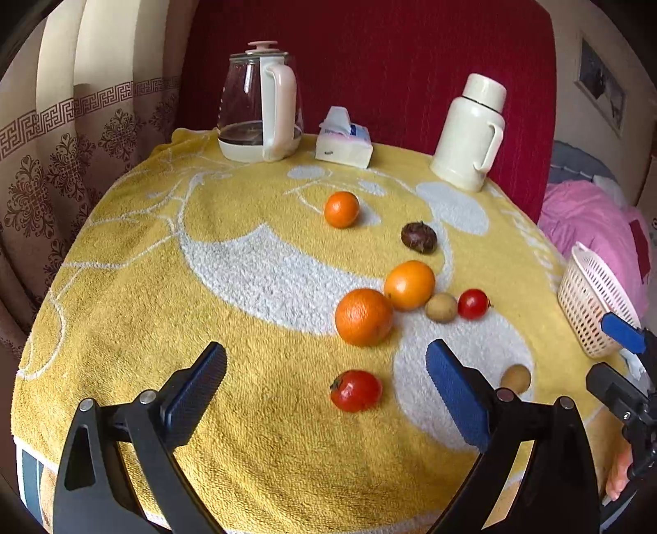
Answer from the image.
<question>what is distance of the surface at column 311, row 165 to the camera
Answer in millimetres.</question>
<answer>~379 millimetres</answer>
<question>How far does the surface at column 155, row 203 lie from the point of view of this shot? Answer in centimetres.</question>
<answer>~25.2 centimetres</answer>
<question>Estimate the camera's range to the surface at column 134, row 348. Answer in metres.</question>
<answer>~0.135 metres</answer>
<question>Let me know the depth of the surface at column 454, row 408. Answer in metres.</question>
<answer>~0.077 metres</answer>
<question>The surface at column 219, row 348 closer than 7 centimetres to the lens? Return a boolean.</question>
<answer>false</answer>
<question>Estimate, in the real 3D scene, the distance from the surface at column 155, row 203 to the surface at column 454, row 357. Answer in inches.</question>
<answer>~13.0 inches</answer>
